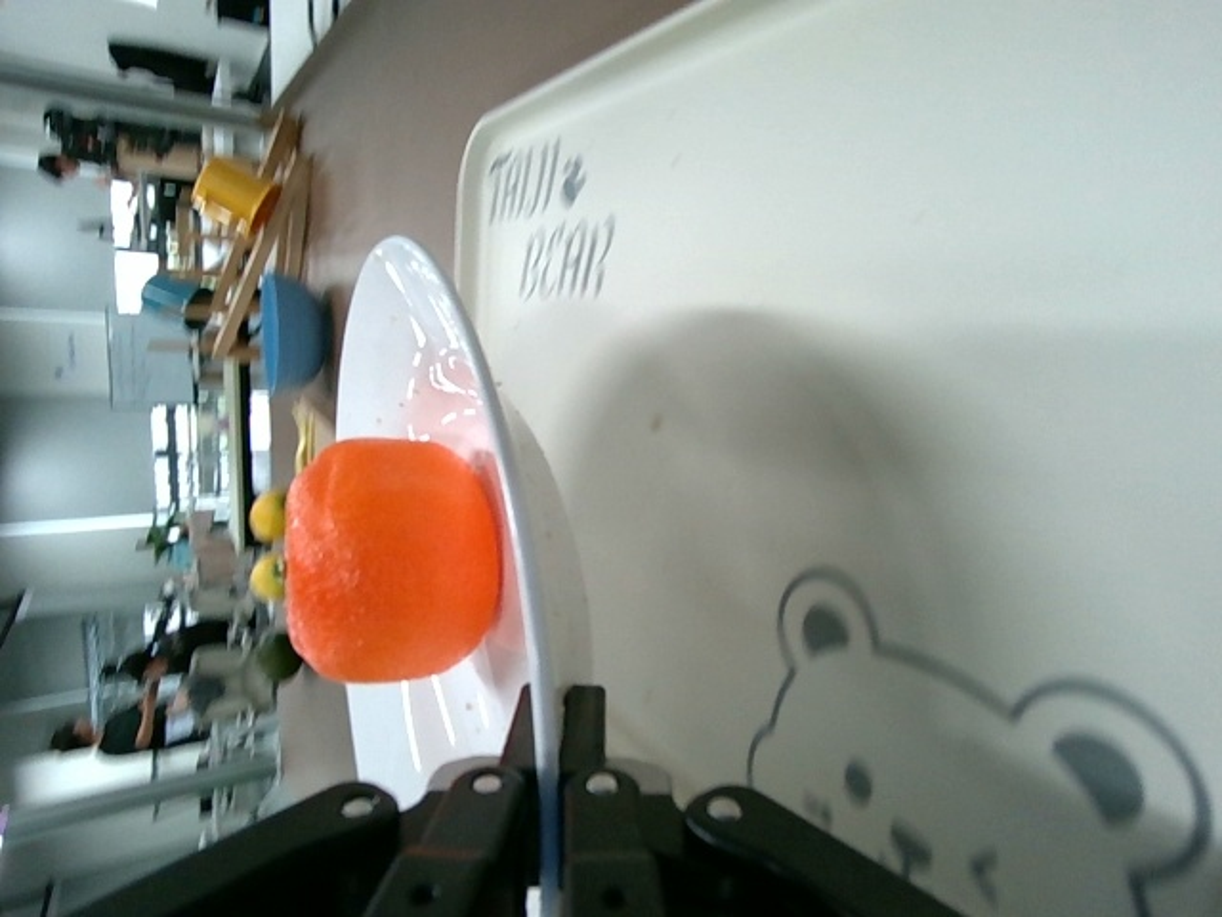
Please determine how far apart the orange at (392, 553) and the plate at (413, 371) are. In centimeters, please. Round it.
8 centimeters.
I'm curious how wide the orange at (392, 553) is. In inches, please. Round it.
2 inches.
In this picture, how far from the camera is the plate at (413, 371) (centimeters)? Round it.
24 centimeters.
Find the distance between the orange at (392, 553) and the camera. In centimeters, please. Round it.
18 centimeters.
